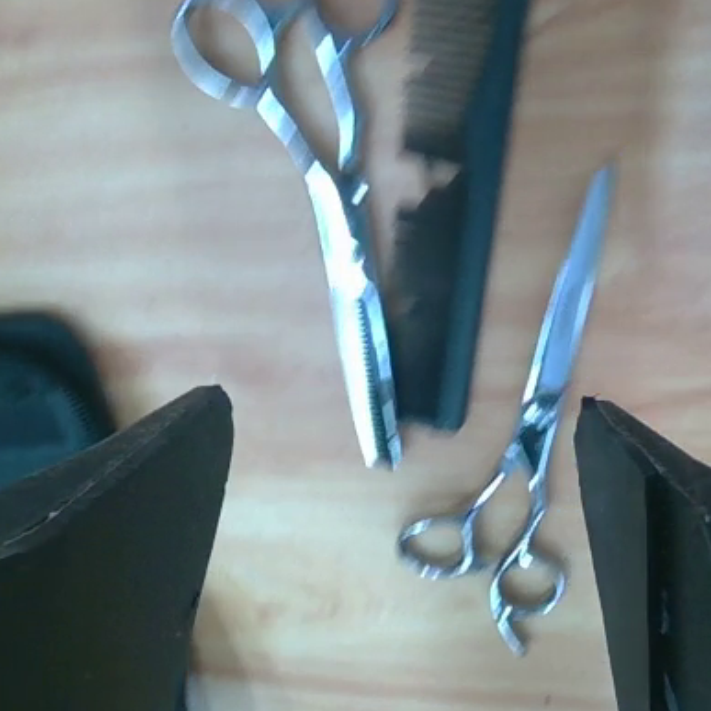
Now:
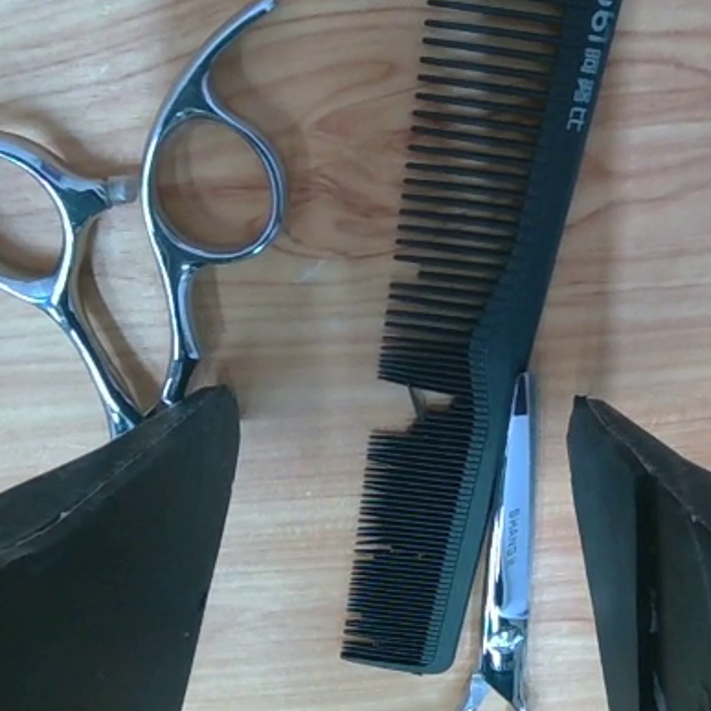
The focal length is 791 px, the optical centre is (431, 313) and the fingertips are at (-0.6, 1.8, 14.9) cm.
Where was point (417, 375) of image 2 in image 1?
[431, 149]
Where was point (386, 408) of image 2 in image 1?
[407, 188]
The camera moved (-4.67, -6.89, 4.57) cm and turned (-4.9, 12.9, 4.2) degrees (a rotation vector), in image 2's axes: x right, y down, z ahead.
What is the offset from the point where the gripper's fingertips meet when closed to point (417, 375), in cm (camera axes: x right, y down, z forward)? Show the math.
Same point in image 1: (431, 149)
Lens distortion: small
Without the rotation = (431, 149) rotated by (4.9, -12.9, -4.2) degrees = (232, 78)
Shift in y = 78 − 375 = -297 px
Pixels from centre = 78 − 313 = -235 px
Depth = (focal length × move down − pixels from centre × move ahead) / shift = (791 × (-6.89) − (-235) × 4.57) / (-297) = (-5449.99 − (-1073.95)) / (-297) = -4376.04 / (-297) = 14.7 cm
Right of the camera = (x − centre x) × depth / focal length = (417 − 431) × 14.7 / 791 = -0.3 cm
Down from the camera = (y − centre y) × depth / focal length = (375 − 313) × 14.7 / 791 = 1.2 cm
Offset = (right, down, depth) − fingertips = (-0.3, 1.2, 14.7) − (-0.6, 1.8, 14.9) = (0.3, -0.6, -0.2) cm
Between the fingers? yes
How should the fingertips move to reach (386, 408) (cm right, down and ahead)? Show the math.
Same point in image 1: (407, 188)
Lens distortion: small
Without the rotation = (407, 188) rotated by (4.9, -12.9, -4.2) degrees = (210, 121)
Shift in y = 121 − 408 = -287 px
Pixels from centre = 121 − 313 = -192 px
Depth = (focal length × move down − pixels from centre × move ahead) / shift = (791 × (-6.89) − (-192) × 4.57) / (-287) = (-5449.99 − (-877.44)) / (-287) = -4572.55 / (-287) = 15.9 cm
Right of the camera = (x − centre x) × depth / focal length = (386 − 431) × 15.9 / 791 = -0.9 cm
Down from the camera = (y − centre y) × depth / focal length = (408 − 313) × 15.9 / 791 = 1.9 cm
Offset = (right, down, depth) − fingertips = (-0.9, 1.9, 15.9) − (-0.6, 1.8, 14.9) = (-0.3, 0.1, 1.0) cm
Between the fingers? maybe
